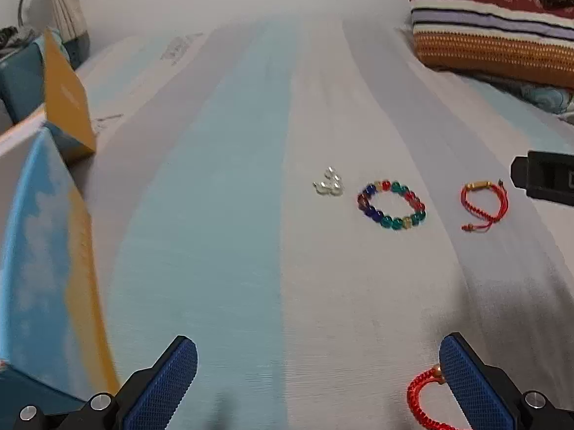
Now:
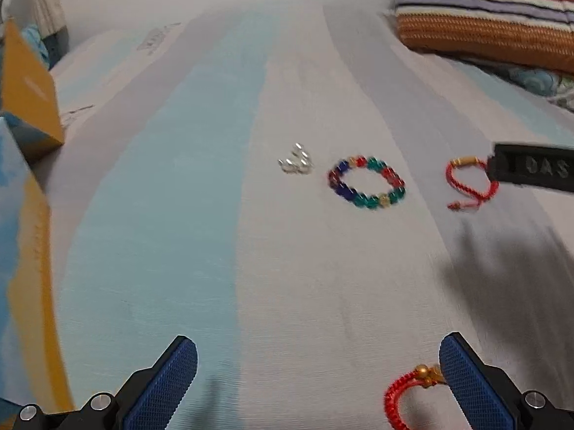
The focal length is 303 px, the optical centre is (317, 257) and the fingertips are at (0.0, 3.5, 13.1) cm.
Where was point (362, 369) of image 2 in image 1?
[389, 368]
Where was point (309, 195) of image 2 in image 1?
[341, 215]
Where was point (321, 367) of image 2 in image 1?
[355, 365]
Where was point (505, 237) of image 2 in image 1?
[512, 256]
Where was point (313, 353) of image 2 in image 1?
[348, 354]
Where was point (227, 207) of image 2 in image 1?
[268, 224]
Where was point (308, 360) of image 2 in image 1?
[344, 360]
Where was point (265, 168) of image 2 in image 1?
[300, 189]
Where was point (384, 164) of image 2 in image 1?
[406, 188]
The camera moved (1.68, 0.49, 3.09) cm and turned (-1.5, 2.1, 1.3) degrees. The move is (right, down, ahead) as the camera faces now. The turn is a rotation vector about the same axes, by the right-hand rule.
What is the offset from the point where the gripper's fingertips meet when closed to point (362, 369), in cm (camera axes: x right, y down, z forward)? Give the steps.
Same point in image 1: (389, 368)
Lens distortion: too large to triangulate
Estimated depth: about 15.6 cm
Right of the camera: about 2.5 cm
Down from the camera: about 6.2 cm
From the fingertips = (right, down, depth) - fingertips = (2.5, 6.2, 15.6) - (0.0, 3.5, 13.1) = (2.5, 2.7, 2.5) cm
Is that point where the fingertips would close? no
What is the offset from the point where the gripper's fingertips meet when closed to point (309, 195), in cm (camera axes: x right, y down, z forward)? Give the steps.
Same point in image 1: (341, 215)
Lens distortion: small
With the camera's turn undone = (341, 215) rotated by (1.5, -2.1, -1.3) degrees = (329, 207)
Shift in x = 329 - 309 = 20 px
Pixels from centre = 329 - 317 = 12 px
Depth = (focal length * move right - pixels from centre * move ahead) / shift = (303 * 1.68 - 12 * 3.09) / 20 = (509.04 - 37.08) / 20 = 471.96 / 20 = 23.6 cm
Right of the camera = (x - centre x) * depth / focal length = (309 - 317) * 23.6 / 303 = -0.6 cm
Down from the camera = (y - centre y) * depth / focal length = (195 - 257) * 23.6 / 303 = -4.8 cm
From the fingertips = (right, down, depth) - fingertips = (-0.6, -4.8, 23.6) - (0.0, 3.5, 13.1) = (-0.6, -8.3, 10.5) cm
Is that point where the fingertips would close? no
